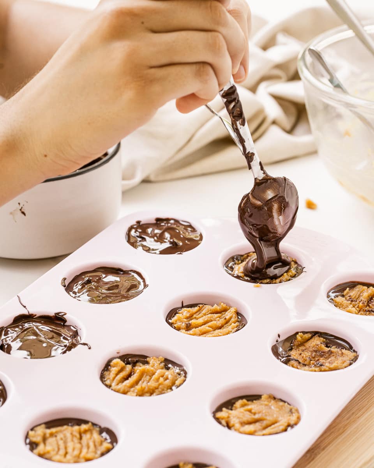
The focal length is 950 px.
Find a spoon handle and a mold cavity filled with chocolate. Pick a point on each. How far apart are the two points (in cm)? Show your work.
Spoon handle: pixel (246, 138), depth ≈ 49.8 cm
Mold cavity filled with chocolate: pixel (70, 440), depth ≈ 43.0 cm
Difference across the image ≈ 16.6 cm
Depth difference = 49.8 − 43.0 = 6.8 cm
Total distance = √(difference across the image² + depth difference²) = √(16.6² + 6.8²) = 17.9 cm
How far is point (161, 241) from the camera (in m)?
0.561
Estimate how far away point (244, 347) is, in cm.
47.5
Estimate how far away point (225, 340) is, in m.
0.479
